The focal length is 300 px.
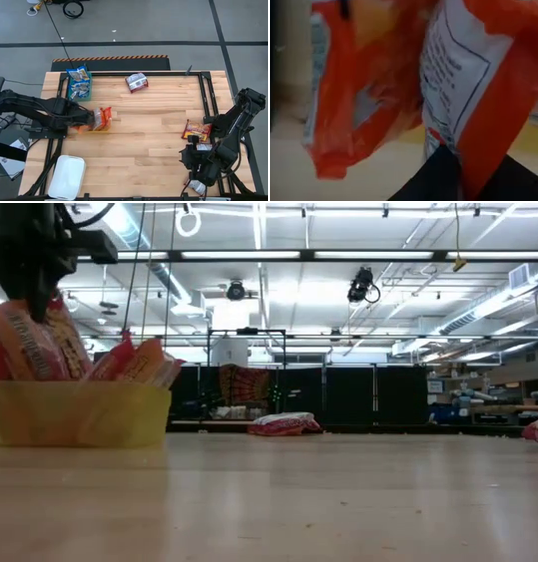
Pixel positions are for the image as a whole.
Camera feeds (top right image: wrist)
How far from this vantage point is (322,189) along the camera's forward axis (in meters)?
0.272

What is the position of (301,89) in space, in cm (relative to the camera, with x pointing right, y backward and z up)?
(-7.9, -24.8, 0.9)

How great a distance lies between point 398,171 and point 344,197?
5.4 cm

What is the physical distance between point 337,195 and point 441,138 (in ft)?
0.675

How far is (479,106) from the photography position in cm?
8.0

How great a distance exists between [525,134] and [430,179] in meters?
0.209

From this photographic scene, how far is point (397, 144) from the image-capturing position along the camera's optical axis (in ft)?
0.853

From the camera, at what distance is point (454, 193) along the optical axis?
2.74 inches

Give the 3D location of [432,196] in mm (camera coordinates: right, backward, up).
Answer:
(6, -64, -21)

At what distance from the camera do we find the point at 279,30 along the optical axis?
236mm

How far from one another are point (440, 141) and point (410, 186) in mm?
29

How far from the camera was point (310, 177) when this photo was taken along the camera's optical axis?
0.269 m

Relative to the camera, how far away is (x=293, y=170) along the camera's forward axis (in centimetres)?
26.7

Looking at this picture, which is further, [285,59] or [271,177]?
[271,177]

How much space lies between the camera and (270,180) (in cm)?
27.0

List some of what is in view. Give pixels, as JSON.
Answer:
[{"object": "orange-red noodle packet", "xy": [491, 56]}]
